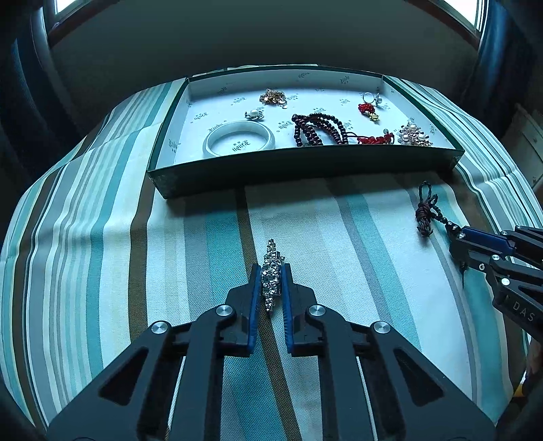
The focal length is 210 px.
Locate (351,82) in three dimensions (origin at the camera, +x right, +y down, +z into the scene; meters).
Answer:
(0.135, -0.233, 0.277)

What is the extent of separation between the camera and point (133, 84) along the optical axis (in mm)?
408

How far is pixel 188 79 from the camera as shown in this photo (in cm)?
24.2

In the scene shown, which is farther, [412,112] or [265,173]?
[412,112]

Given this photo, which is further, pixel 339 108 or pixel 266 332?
pixel 339 108

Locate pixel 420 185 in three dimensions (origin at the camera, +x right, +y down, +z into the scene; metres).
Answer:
(0.150, -0.035, 0.168)

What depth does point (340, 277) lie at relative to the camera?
0.417 ft

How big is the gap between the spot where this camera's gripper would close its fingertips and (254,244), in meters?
0.024

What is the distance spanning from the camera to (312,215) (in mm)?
152

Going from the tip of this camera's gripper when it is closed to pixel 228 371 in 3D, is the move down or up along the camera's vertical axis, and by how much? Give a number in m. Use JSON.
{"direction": "down", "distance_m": 0.054}

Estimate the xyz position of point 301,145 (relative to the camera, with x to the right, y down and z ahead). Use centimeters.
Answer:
(2.9, -7.0, 18.6)

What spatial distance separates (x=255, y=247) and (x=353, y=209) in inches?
3.19

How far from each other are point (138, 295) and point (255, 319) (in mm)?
98

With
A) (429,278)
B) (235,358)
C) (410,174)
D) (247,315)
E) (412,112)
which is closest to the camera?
(247,315)

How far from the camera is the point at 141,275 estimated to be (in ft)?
0.415

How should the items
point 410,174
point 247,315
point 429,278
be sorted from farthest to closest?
point 410,174, point 429,278, point 247,315

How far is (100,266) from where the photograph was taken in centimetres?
12.8

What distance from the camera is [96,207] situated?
16.0 centimetres

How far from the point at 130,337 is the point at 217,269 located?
8.3 centimetres

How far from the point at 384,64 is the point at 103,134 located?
30.52 inches

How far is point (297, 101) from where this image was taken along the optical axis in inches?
9.76

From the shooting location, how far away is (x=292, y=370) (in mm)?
97

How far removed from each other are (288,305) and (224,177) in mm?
107

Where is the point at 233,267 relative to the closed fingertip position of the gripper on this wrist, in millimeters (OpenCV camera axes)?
(-24, -4, 1)

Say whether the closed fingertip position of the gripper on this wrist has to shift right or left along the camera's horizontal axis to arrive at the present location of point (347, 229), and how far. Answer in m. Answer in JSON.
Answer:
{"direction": "right", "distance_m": 0.056}

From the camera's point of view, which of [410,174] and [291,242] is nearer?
[291,242]

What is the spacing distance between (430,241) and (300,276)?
0.386ft
